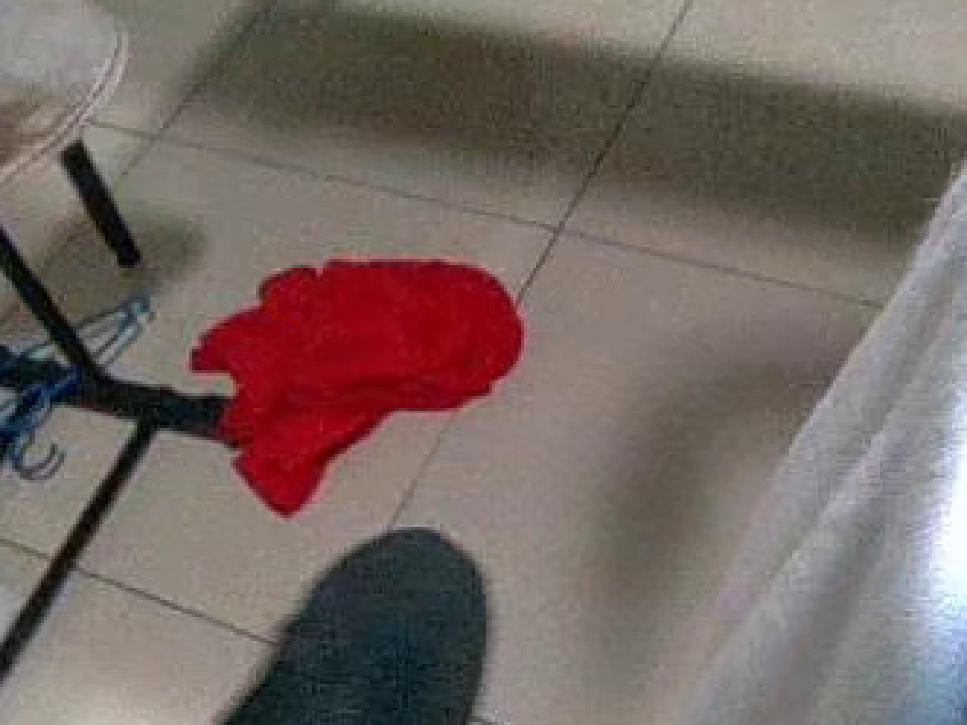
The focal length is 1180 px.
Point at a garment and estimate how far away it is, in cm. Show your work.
Pixel: (342, 342)
Endpoints: (223, 430), (480, 269)
Apparent span = √((480 - 223)² + (430 - 269)²) = 303 px
Physical span ≈ 31.0 cm
Distance = focal length · physical span / apparent span = 1180 · 31.0 / 303 = 120.7 cm
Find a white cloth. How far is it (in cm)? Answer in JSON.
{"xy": [843, 674], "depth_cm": 7.7}
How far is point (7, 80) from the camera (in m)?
0.822
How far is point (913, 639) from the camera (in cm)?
7.4
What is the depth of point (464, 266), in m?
1.252
